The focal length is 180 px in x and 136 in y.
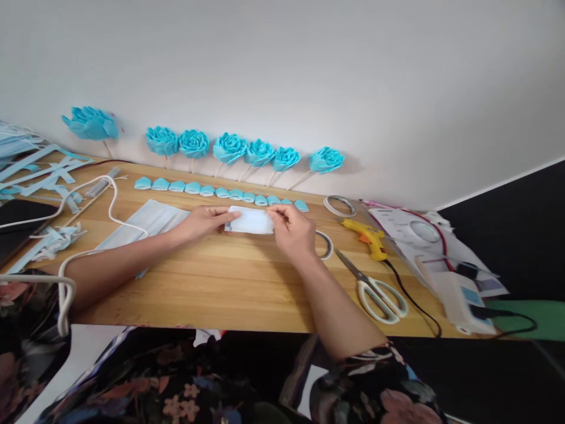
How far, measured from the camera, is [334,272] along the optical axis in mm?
416

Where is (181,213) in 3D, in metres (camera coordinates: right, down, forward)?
(-0.196, 0.004, 0.328)

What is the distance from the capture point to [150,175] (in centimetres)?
34.9

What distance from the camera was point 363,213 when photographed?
58.5 centimetres

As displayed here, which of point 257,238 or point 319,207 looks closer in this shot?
point 257,238

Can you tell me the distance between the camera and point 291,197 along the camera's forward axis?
50.7 cm

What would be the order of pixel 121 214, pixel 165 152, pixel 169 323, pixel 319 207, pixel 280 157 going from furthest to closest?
pixel 319 207 > pixel 280 157 > pixel 165 152 > pixel 121 214 > pixel 169 323

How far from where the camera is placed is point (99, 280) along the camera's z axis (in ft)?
0.592

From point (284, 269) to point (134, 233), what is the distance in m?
0.279

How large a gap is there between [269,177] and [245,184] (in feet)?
0.209

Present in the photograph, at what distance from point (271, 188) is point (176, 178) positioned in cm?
24.8

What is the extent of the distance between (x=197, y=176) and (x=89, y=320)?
1.271 ft

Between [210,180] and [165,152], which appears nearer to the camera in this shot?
[165,152]

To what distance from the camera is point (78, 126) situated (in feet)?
0.711

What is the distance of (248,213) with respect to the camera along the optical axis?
313 millimetres

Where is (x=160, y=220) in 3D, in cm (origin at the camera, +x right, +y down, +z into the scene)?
(-22.3, 2.2, 29.8)

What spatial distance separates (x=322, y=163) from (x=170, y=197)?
324mm

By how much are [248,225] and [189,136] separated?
24.6 centimetres

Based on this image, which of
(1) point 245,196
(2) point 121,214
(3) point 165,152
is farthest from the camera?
(1) point 245,196

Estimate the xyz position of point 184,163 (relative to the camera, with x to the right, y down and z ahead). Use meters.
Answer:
(-0.230, -0.155, 0.396)

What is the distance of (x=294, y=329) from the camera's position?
11.61 inches

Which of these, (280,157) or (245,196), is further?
(245,196)

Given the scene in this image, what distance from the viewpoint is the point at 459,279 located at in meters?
0.505
